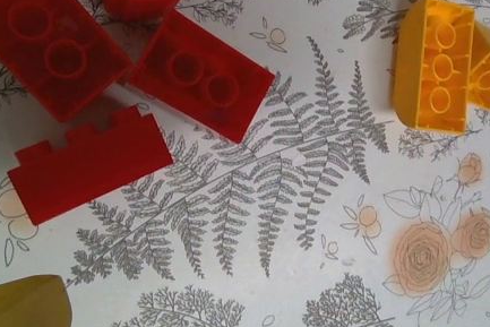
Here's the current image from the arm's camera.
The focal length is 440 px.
If an editor dragged the two together until they overlapped, respecting occlusion by depth, which of the red lego near column 22, row 14 or the orange lego near column 437, row 28 would get covered?
the orange lego
To pass between the red lego near column 22, row 14 and the orange lego near column 437, row 28 without going around either, which side of the red lego near column 22, row 14 should the fingers skim past, left or right?
right
If this image were projected onto a thin translucent screen, which side of the orange lego near column 437, row 28 would the red lego near column 22, row 14 seem to be on, left or right, to someone standing behind the screen?
right
Suppose a radar at the camera lens pinged once. Would the echo off the orange lego near column 437, row 28 arrive after the echo off the red lego near column 22, row 14?
yes
